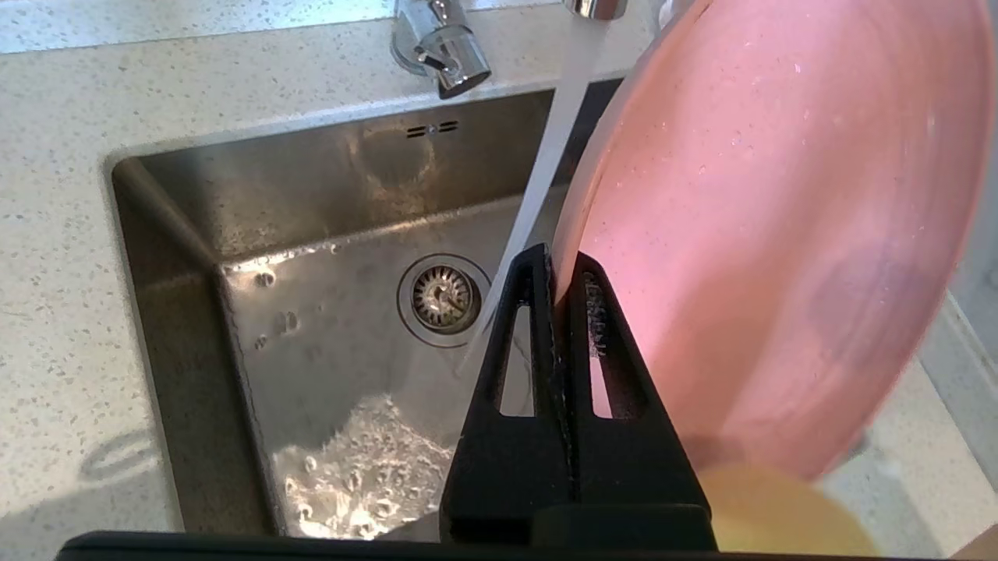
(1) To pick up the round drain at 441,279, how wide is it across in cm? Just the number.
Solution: 10.2
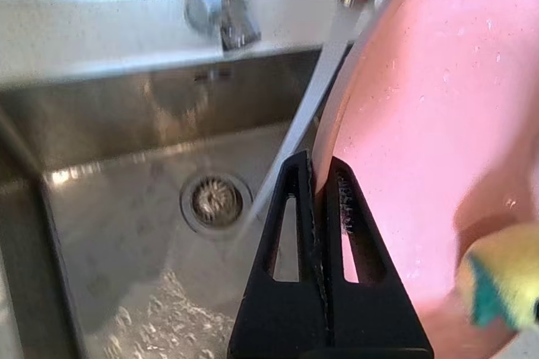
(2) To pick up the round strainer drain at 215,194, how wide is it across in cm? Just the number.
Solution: 10.3
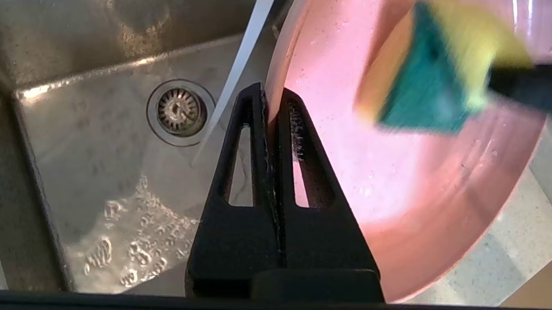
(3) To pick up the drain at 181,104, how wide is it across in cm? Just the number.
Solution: 10.3
